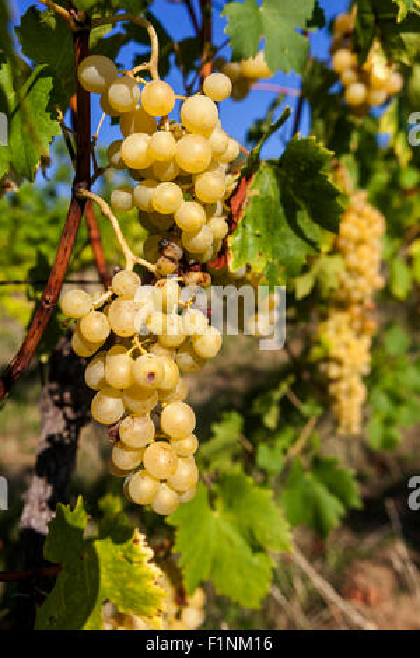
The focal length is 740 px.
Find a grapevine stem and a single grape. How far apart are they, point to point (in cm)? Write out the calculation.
Grapevine stem: pixel (116, 231), depth ~ 34.5 cm
Single grape: pixel (119, 368), depth ~ 34.2 cm
Offset in the image plane ~ 6.4 cm
Depth offset = 34.5 - 34.2 = 0.3 cm
Distance = sqrt(offset in the image plane**2 + depth offset**2) = sqrt(6.4**2 + 0.3**2) = 6.4 cm
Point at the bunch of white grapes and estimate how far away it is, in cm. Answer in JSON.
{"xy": [144, 380], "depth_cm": 33.4}
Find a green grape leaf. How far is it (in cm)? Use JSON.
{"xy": [97, 573], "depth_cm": 43.3}
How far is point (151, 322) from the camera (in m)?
0.35
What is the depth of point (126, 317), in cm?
34.2
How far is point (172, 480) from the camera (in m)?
0.37
